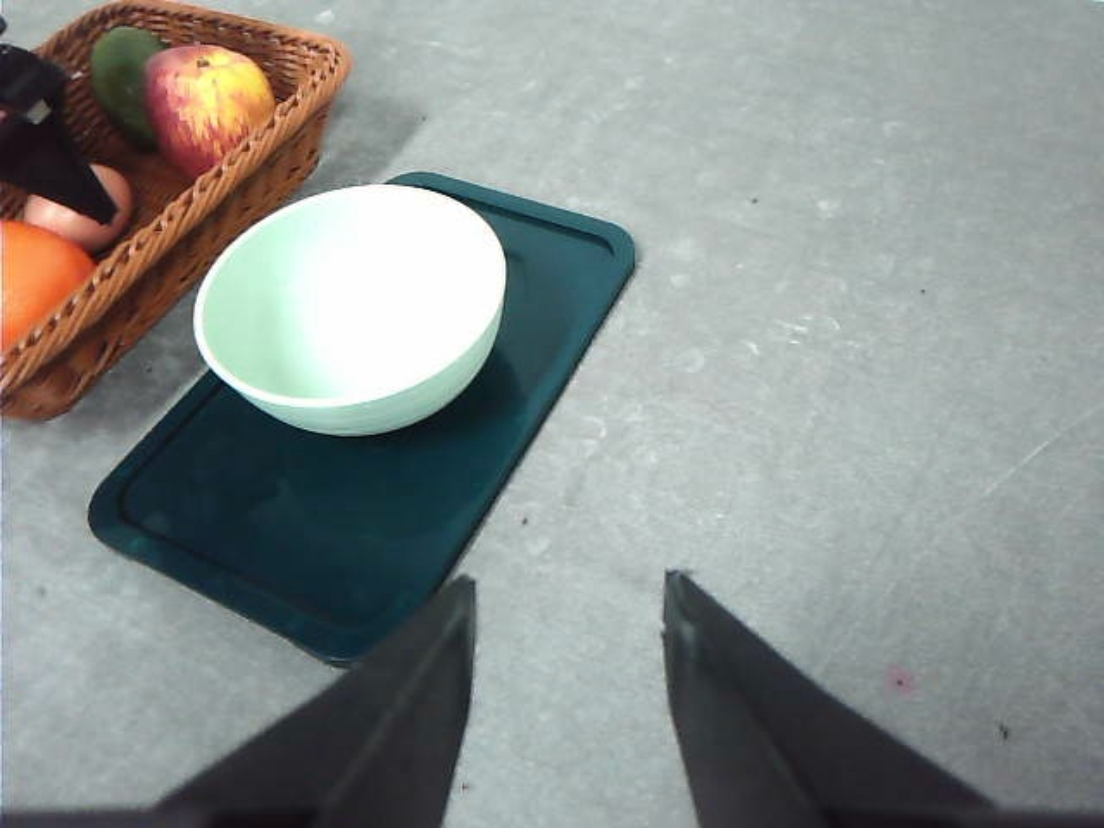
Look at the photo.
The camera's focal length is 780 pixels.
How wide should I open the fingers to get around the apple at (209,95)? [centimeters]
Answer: Around 6.7 cm across.
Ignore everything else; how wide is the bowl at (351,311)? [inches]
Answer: Around 5.0 in across.
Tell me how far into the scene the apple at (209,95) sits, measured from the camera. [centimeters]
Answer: 41.5 cm.
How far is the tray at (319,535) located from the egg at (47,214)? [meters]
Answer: That's roughly 0.236 m.
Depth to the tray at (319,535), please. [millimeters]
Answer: Looks like 336 mm.
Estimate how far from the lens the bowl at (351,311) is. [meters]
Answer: Its depth is about 0.387 m.
